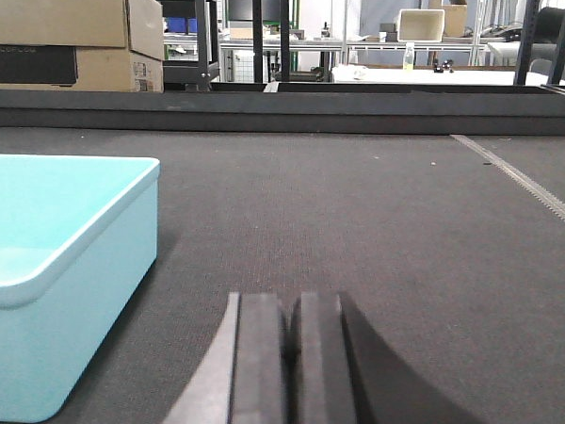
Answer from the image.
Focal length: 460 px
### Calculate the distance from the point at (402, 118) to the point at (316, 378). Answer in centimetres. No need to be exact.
91

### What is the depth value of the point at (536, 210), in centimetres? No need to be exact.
58

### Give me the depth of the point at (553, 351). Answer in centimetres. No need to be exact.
34

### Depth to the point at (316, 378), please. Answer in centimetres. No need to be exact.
8

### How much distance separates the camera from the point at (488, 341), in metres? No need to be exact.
0.35

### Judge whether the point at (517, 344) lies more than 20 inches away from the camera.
no

